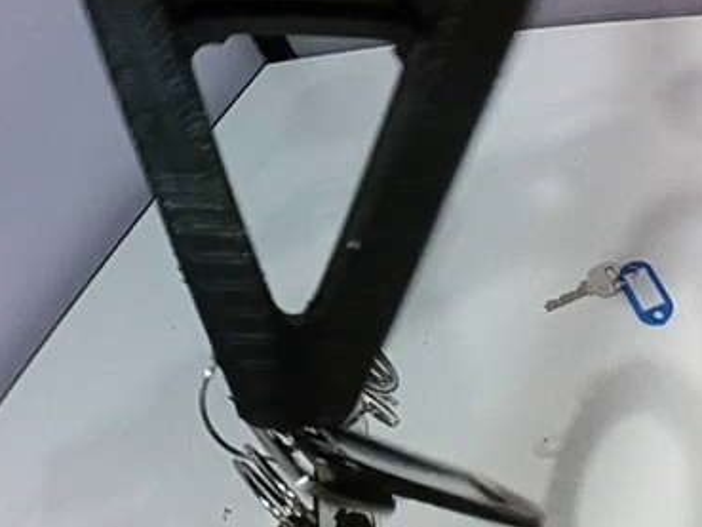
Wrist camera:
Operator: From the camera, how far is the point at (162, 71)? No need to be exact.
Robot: roughly 8 cm
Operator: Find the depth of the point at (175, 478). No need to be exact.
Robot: roughly 43 cm
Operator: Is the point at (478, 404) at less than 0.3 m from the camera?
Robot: no
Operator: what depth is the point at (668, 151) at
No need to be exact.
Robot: roughly 42 cm
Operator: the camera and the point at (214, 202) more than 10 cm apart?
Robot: no
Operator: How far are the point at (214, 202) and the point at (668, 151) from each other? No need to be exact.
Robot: roughly 43 cm
